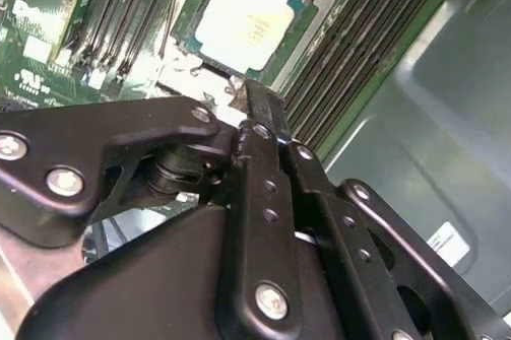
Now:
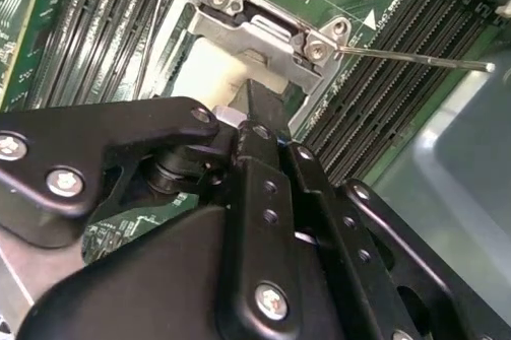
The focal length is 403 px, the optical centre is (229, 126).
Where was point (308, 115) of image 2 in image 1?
[309, 43]
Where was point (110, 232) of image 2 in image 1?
hidden
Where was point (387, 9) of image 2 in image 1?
out of view
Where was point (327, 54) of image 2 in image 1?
out of view
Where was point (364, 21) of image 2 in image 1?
out of view
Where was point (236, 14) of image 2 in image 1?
out of view
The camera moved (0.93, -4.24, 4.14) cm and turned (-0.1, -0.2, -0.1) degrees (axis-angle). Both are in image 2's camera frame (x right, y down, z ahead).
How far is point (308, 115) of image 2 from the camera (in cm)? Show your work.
In image 1: (309, 43)
Lens distortion: small
Corrected for the turn = (309, 43) rotated by (0.1, 0.2, 0.1) degrees = (311, 42)
Shift in y = 42 - 115 = -73 px
Pixels from centre = 42 - 126 = -84 px
Depth = (focal length * move down - pixels from centre * move ahead) / shift = (403 * (-4.24) - (-84) * 4.14) / (-73) = (-1708.72 - (-347.76)) / (-73) = -1360.96 / (-73) = 18.6 cm
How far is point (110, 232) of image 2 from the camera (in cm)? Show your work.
In image 1: hidden, so can't triangulate
Depth ~ 21.9 cm
